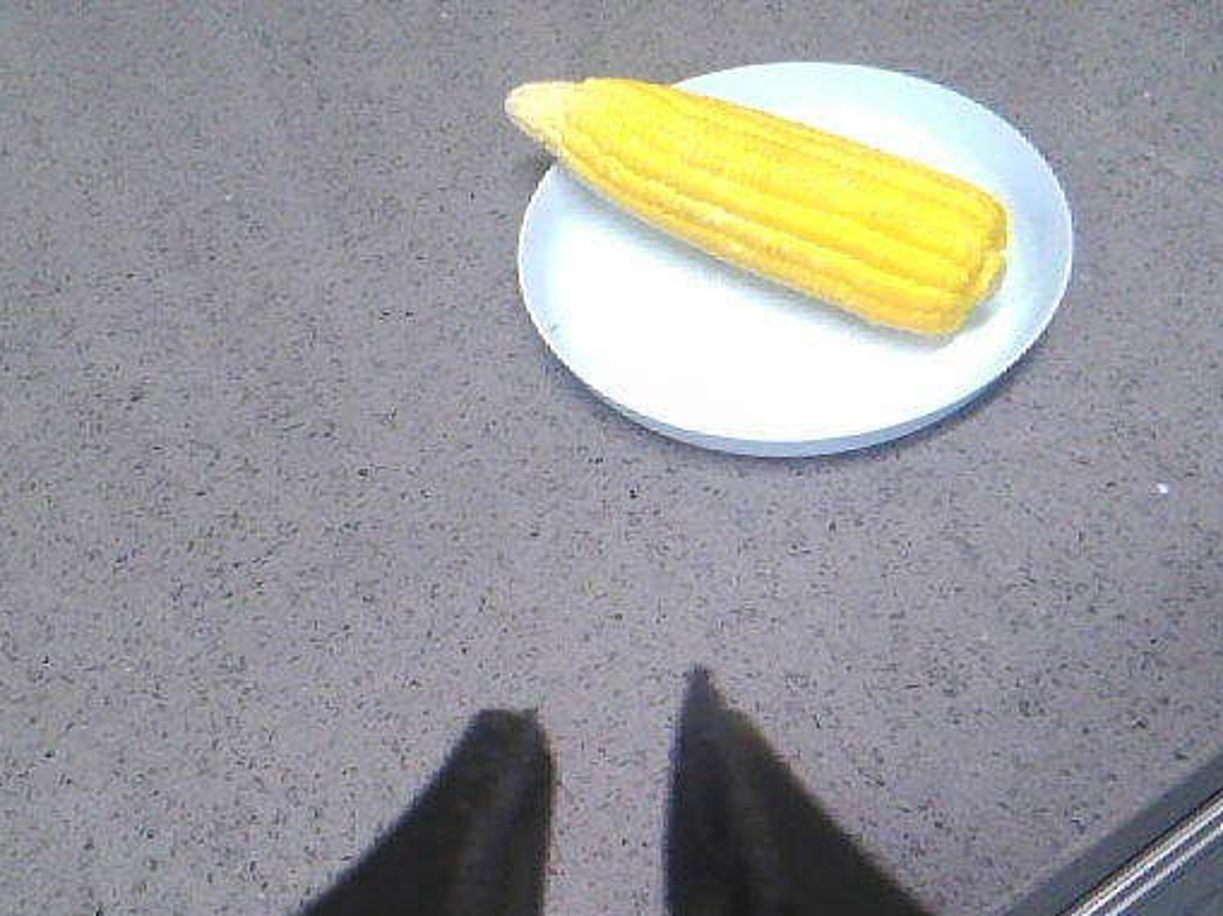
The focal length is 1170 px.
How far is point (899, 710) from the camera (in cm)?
31.5
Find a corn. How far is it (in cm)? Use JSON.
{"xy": [842, 222], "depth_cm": 36.5}
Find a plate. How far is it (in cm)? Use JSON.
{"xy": [710, 354], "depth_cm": 38.9}
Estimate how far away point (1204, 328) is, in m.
0.380
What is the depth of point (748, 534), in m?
0.352
